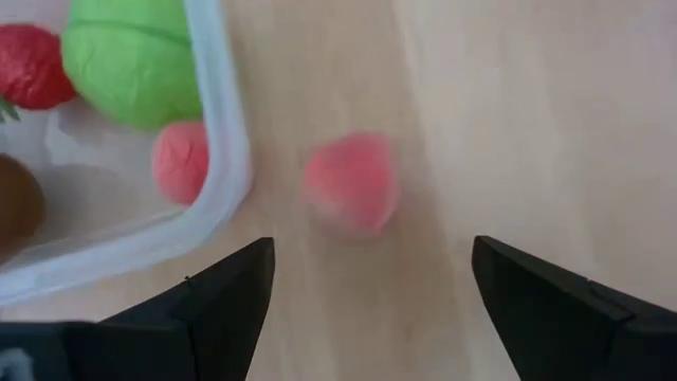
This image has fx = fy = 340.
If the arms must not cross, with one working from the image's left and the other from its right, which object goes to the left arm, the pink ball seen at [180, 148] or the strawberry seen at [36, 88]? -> the strawberry
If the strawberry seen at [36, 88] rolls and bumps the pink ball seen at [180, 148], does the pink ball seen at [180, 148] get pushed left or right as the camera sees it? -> right
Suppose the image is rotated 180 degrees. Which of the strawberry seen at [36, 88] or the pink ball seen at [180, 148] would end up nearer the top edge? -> the pink ball
